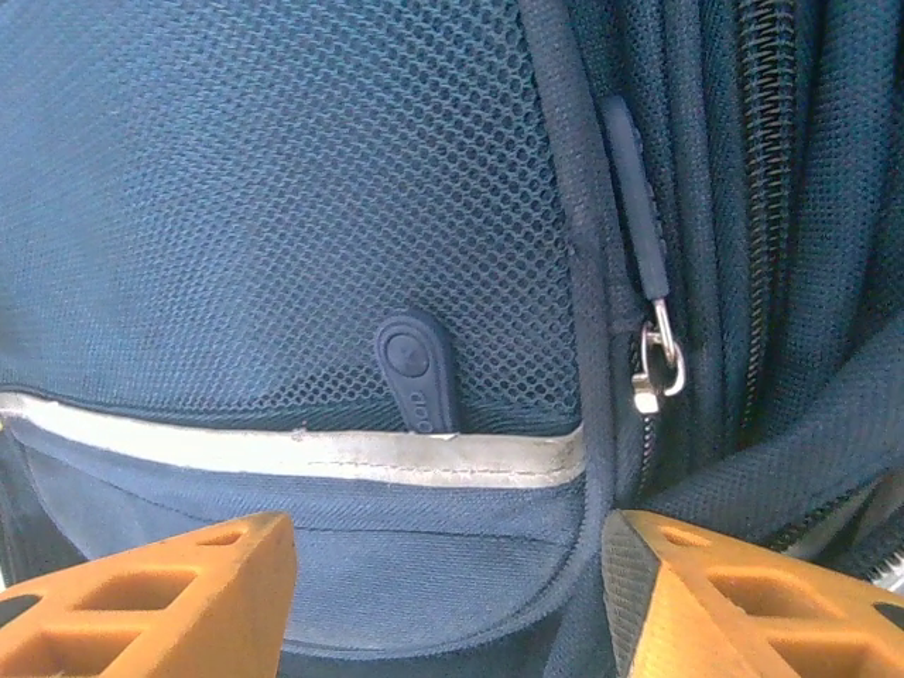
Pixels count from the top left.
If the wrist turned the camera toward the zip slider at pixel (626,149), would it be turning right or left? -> right
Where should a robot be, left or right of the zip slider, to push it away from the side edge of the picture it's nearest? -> right
